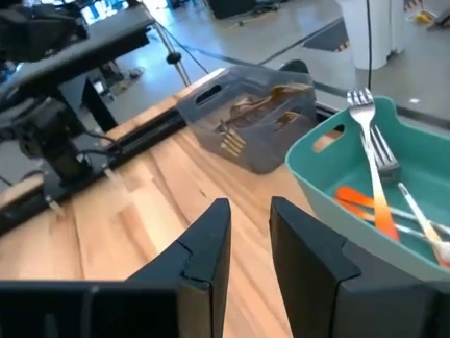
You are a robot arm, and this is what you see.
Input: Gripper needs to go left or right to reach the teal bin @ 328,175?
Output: Going by the photo, right.
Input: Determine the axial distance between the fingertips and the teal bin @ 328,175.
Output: Around 0.25 metres forward.
